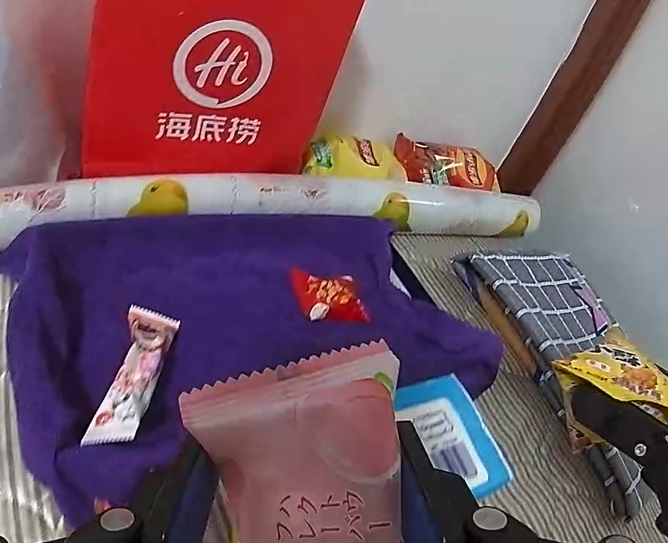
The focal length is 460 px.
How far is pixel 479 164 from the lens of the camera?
2.205 ft

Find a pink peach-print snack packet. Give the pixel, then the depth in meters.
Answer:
(310, 492), 0.108 meters

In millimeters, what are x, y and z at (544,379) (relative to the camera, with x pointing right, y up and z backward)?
(220, -106, -427)

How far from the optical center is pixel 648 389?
0.154m

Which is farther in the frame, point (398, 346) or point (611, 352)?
point (398, 346)

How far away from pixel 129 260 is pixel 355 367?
0.972ft

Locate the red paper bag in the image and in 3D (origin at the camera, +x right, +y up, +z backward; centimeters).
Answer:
[221, 53], at (-9.0, 18.4, -34.3)

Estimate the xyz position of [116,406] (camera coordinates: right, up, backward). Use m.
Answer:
(-0.126, -0.077, -0.235)

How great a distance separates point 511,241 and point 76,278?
1.895ft

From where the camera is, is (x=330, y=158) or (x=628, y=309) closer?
(x=330, y=158)

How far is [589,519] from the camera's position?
323mm

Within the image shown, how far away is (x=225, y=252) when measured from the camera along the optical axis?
398mm

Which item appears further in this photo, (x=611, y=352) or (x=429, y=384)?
(x=429, y=384)

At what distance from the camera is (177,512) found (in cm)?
7.4

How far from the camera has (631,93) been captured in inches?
23.09

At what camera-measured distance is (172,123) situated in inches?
14.75

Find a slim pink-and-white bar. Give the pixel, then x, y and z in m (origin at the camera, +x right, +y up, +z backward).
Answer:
(132, 380), at (-0.122, -0.065, -0.252)

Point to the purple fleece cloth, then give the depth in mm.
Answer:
(221, 276), 381 mm

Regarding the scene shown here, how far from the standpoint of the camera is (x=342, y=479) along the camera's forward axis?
108 millimetres

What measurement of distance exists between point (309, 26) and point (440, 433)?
13.29 inches

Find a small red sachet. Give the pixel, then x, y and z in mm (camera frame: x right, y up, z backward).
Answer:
(329, 296), at (-4, -21, -379)

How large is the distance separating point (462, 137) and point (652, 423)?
0.638m
